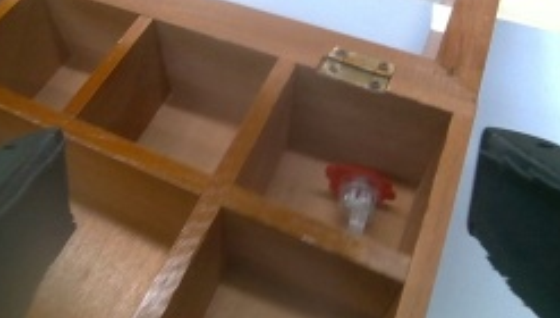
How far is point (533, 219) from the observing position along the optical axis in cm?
8.5

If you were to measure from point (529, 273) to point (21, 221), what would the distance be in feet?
0.273

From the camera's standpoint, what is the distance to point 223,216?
0.157 meters

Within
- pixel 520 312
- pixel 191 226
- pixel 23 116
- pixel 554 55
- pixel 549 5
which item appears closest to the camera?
pixel 191 226

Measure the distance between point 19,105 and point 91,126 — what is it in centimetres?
3.1

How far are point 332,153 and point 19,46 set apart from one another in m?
0.149

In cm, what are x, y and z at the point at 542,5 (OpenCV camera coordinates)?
(15.8, -9.3, 30.9)

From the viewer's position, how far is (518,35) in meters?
0.265

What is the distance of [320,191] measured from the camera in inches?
8.28

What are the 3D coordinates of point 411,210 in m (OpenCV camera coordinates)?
(0.051, 0.020, 0.202)

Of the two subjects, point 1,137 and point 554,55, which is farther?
point 554,55

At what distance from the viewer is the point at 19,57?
21.4 centimetres

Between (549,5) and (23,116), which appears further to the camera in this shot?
(549,5)

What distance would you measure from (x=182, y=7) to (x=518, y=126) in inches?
6.24

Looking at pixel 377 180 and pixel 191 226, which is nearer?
pixel 191 226

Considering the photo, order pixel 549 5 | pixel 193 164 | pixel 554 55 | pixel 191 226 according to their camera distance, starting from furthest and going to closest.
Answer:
pixel 549 5, pixel 554 55, pixel 193 164, pixel 191 226

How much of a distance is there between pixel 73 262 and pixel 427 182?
13.6 cm

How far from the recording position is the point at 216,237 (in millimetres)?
159

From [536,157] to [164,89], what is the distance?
0.174 m

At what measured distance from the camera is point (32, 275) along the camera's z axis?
79 mm

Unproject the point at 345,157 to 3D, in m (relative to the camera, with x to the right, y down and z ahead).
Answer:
(0.027, -0.001, 0.215)

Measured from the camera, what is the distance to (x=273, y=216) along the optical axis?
0.150 meters

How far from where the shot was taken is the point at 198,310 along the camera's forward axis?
0.560 ft
